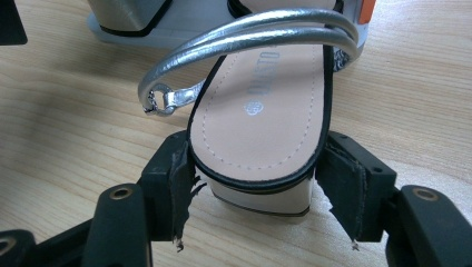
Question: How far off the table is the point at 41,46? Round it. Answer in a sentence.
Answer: It's 0 cm up.

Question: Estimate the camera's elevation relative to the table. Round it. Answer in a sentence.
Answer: It's 14 cm up.

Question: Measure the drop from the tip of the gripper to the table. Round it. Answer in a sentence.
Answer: I'd estimate 3 cm.

